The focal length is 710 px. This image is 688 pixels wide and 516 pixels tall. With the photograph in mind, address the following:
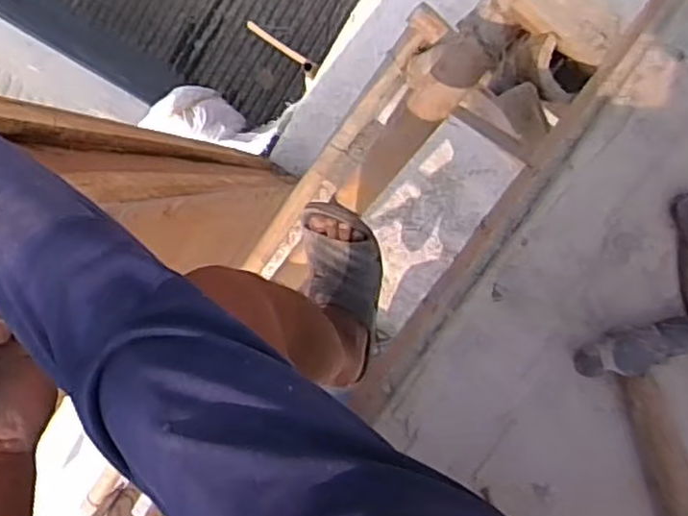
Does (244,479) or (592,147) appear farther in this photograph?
(592,147)

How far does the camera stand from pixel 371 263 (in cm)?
97.1

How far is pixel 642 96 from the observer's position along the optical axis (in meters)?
0.502

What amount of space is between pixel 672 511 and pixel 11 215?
0.475 m

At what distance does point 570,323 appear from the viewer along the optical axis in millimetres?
518

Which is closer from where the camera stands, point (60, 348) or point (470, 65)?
point (60, 348)

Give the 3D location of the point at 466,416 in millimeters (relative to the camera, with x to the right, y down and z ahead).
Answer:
(89, 116, 530)

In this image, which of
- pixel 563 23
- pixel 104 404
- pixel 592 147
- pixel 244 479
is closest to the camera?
pixel 244 479

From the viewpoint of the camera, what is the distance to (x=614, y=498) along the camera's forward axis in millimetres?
532

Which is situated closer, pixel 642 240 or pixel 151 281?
pixel 151 281

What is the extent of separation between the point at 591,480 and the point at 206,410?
1.140 feet

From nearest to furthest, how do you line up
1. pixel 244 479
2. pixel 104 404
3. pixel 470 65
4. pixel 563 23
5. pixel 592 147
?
pixel 244 479 → pixel 104 404 → pixel 592 147 → pixel 563 23 → pixel 470 65

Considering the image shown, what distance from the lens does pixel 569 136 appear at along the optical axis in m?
0.514

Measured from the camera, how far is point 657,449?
0.514 metres

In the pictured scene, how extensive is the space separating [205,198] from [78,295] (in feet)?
2.883

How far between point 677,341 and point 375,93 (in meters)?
1.699

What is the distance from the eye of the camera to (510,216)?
52.4 centimetres

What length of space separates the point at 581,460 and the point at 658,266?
14.9 centimetres

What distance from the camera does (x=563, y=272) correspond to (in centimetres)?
51.1

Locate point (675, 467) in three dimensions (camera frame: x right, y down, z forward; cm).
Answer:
(22.9, 14.5, 51.7)

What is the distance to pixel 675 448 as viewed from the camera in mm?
515

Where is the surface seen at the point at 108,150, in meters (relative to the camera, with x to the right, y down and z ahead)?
(-0.408, -0.186, 1.200)

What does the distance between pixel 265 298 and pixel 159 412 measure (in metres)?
0.295
